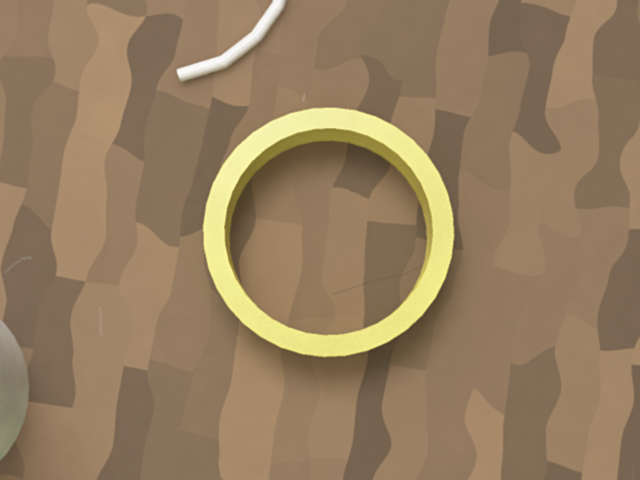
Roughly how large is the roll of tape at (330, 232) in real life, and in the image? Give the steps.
True size ≈ 9.1 cm
Edges: (217, 176), (439, 287)
Size in pixels = √((439 - 217)² + (287 - 176)²) = 248 px
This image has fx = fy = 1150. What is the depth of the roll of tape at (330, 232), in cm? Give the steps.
Depth = focal length × true size / size in pixels = 1150 × 9.1 / 248 = 42.2 cm
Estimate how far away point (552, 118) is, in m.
0.445
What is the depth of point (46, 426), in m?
0.433
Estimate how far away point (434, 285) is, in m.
0.414
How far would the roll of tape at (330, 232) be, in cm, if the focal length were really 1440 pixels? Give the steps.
Depth = focal length × true size / size in pixels = 1440 × 9.1 / 248 = 52.8 cm
